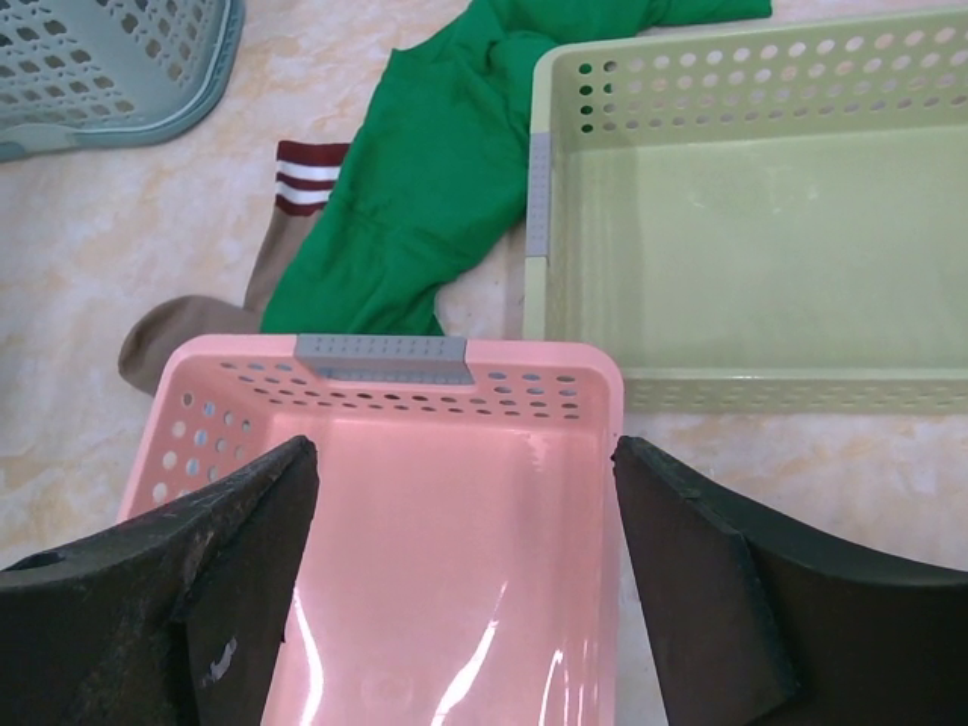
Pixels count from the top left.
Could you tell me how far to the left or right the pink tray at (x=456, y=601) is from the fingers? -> 0.4 inches left
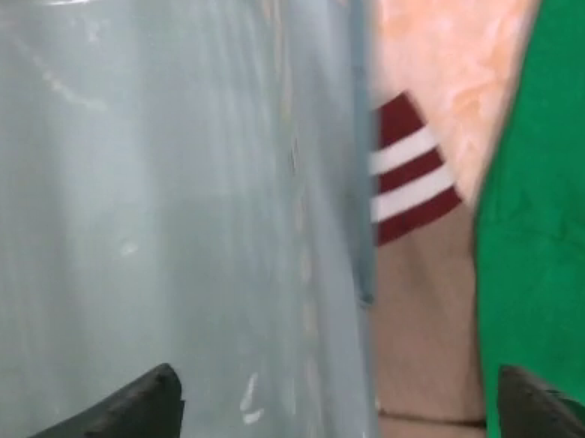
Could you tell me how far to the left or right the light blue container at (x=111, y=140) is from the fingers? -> 4.3 inches left
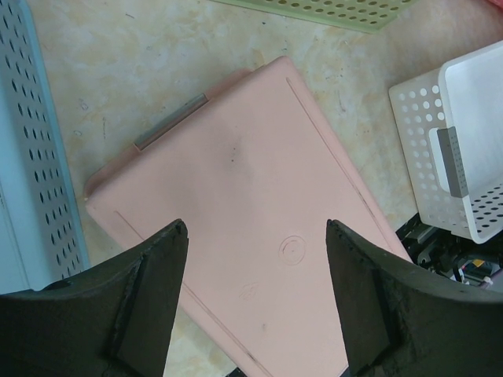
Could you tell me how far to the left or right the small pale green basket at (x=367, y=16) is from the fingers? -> 4.8 inches right
